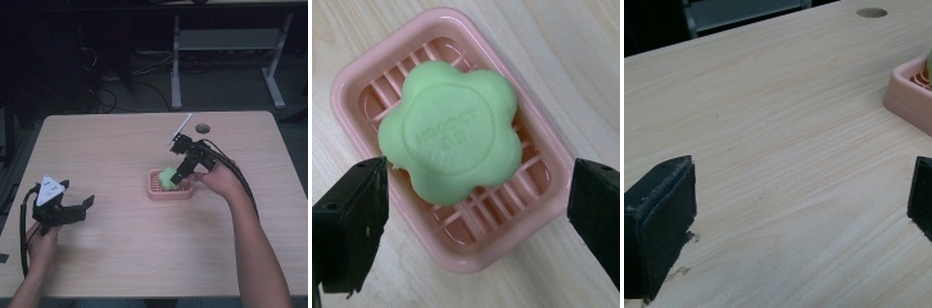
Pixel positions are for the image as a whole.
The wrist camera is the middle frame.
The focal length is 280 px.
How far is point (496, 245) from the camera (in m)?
0.134
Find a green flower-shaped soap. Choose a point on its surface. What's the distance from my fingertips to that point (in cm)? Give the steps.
Where the fingertips would meet: at (473, 169), depth ≈ 11.2 cm
Green flower-shaped soap: at (451, 131), depth ≈ 11.6 cm
Forward = object depth − fingertip depth = 11.6 − 11.2 = 0.4 cm
Right of the fingertips ≈ -0.9 cm
Down from the fingertips ≈ -1.6 cm
Distance = √(forward² + right² + down²) = √(0.4² + (-0.9)² + (-1.6)²) = 1.9 cm
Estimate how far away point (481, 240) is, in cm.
14.1
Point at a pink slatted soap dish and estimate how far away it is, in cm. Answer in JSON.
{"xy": [372, 63], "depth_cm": 14.2}
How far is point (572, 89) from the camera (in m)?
0.166
